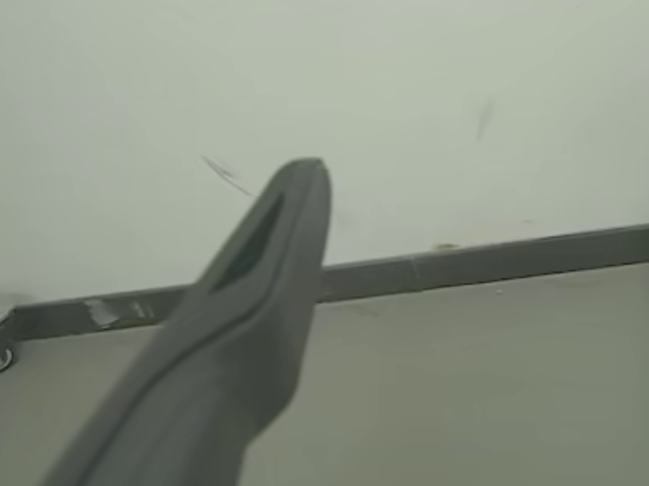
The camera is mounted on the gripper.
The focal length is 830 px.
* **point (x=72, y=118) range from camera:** 87 centimetres.
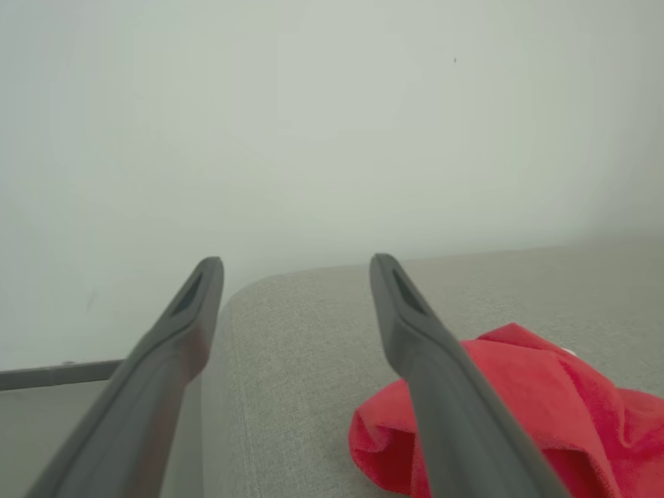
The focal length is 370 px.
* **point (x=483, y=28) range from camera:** 59 centimetres.
